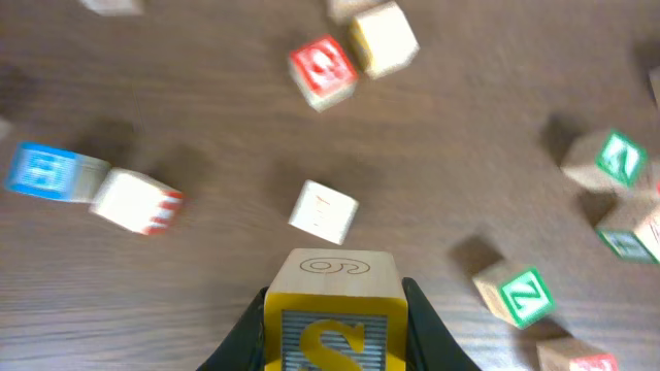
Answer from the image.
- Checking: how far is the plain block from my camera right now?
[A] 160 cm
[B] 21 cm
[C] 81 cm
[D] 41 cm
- [B]
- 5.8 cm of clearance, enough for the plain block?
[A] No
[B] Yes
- [B]
